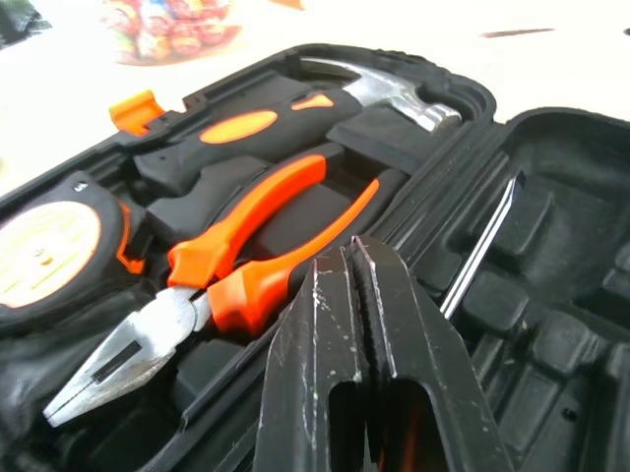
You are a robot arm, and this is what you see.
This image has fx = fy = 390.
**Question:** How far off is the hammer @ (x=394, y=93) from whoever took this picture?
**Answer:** I'd estimate 20.5 centimetres.

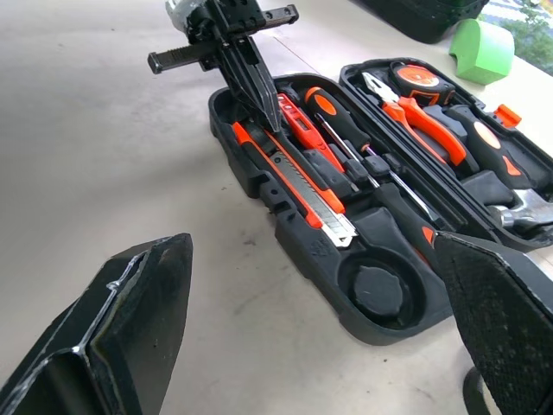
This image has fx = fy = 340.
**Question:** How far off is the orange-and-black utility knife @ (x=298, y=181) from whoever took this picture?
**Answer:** I'd estimate 25.5 centimetres.

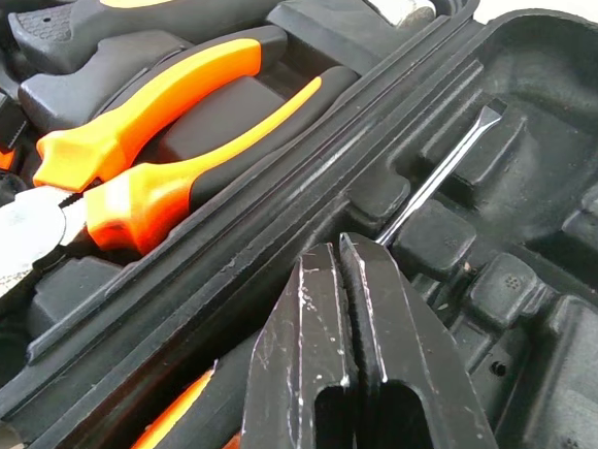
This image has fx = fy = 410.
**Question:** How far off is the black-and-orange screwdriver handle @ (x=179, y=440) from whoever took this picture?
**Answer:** I'd estimate 8.0 centimetres.

